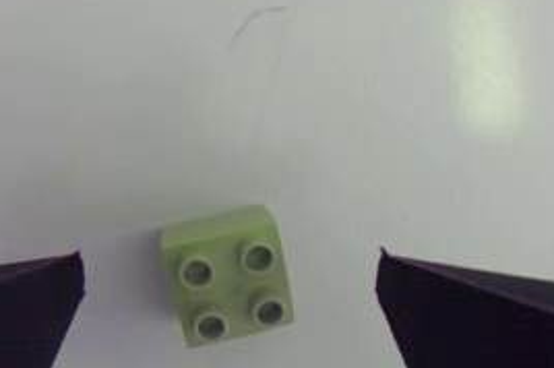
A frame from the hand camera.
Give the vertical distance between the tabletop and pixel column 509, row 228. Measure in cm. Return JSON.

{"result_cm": 0.0}

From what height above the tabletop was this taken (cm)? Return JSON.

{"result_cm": 13.5}

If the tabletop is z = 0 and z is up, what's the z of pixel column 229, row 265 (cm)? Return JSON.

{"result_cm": 2.0}

